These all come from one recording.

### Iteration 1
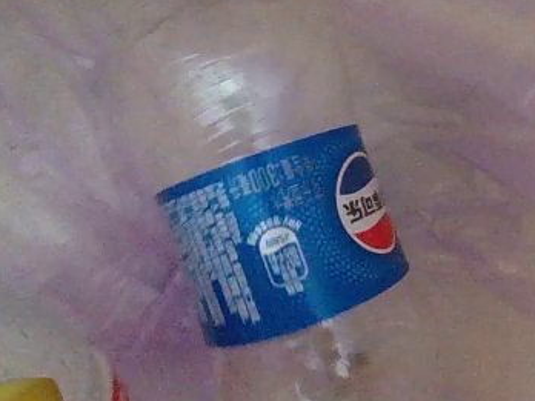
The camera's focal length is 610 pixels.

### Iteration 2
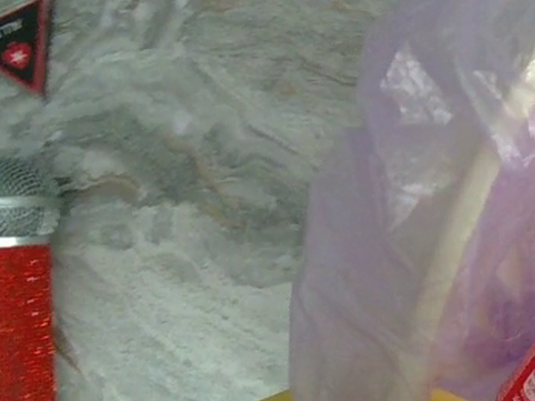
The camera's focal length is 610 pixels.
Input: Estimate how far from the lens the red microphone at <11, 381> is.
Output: approx. 32.7 cm
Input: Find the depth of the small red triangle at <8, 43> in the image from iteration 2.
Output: approx. 36.8 cm
